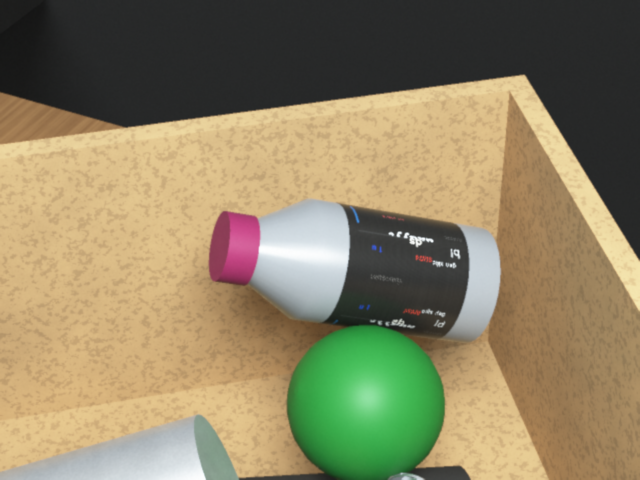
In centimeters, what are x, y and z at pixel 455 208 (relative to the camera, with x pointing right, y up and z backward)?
(6.9, 1.6, -64.7)

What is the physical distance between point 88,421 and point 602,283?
0.964 feet

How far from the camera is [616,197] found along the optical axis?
1.94m

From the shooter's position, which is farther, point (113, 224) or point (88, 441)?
point (88, 441)

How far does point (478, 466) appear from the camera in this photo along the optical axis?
2.116 feet

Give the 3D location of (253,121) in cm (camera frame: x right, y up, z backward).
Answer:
(-3.1, 5.5, -59.2)

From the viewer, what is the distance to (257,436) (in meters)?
0.66

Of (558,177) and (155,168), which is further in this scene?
(155,168)

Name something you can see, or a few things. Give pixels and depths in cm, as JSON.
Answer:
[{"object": "ball", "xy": [365, 404], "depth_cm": 50.2}]

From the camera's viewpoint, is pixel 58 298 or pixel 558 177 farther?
pixel 58 298

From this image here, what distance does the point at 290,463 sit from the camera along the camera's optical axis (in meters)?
0.65

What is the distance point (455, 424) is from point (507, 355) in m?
0.05

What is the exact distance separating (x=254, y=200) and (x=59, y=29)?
1842 millimetres

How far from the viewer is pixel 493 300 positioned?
1.792 feet

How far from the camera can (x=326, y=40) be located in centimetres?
231.2

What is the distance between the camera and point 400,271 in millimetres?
531

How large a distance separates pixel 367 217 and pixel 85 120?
16.27 inches

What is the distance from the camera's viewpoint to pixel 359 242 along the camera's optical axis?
1.726 feet
